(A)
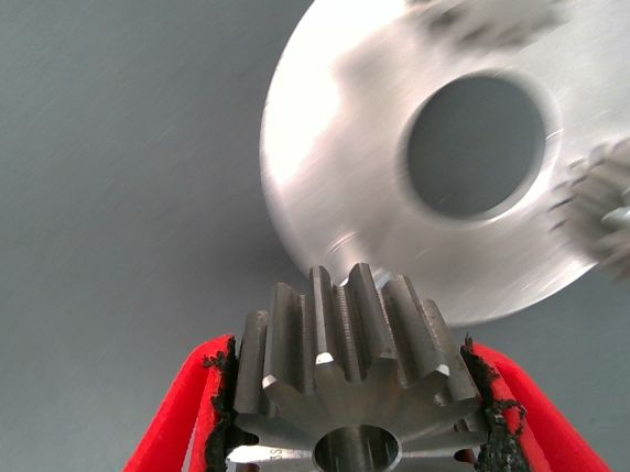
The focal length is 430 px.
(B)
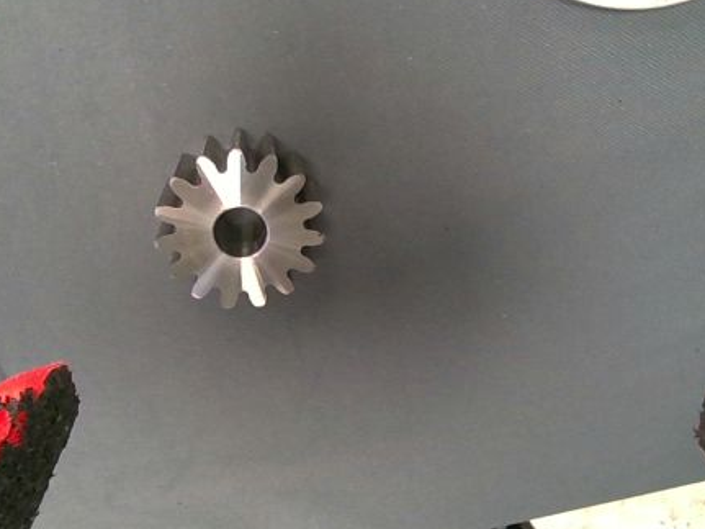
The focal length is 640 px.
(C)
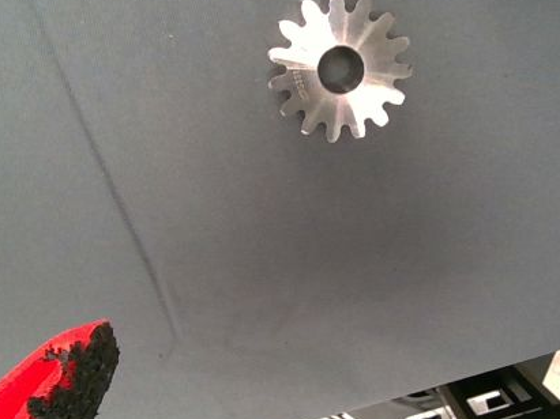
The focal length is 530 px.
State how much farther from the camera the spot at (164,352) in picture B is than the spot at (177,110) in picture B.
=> Approximately 3.4 cm.
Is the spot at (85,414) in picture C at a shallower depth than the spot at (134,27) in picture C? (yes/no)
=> Yes.
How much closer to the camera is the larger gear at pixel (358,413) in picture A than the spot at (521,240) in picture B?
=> 17.3 cm.
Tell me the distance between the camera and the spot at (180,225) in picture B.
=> Approximately 19.2 cm.
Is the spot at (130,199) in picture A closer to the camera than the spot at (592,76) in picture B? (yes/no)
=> Yes.
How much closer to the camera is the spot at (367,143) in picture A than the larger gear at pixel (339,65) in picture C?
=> 4.9 cm.
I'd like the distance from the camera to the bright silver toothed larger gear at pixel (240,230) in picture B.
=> Approximately 20.0 cm.
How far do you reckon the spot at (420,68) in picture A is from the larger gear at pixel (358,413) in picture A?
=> Approximately 10.5 cm.
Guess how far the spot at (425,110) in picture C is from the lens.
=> Approximately 22.7 cm.
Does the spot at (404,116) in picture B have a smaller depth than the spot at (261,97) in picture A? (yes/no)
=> No.
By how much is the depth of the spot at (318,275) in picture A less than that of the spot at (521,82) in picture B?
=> 13.3 cm.
